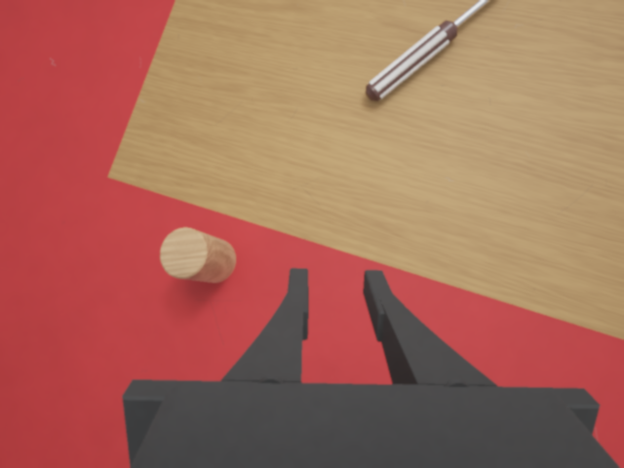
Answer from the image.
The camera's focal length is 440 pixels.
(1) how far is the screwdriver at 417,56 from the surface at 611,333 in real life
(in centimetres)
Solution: A string stretched from the surface at 611,333 to the screwdriver at 417,56 would measure 19.9 centimetres.
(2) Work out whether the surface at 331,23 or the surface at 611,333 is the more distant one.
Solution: From the camera's viewpoint, the farther of the surface at 331,23 and the surface at 611,333 is the surface at 331,23.
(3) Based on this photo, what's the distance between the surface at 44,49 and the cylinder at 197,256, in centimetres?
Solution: As the crow flies, the surface at 44,49 to the cylinder at 197,256 is 25.2 centimetres.
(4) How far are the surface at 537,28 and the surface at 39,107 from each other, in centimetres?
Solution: In the real scene, the surface at 537,28 and the surface at 39,107 are separated by 37.2 centimetres, point to point.
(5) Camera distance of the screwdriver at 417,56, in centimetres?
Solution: The photo places the screwdriver at 417,56 at a depth of 27.7 centimetres.
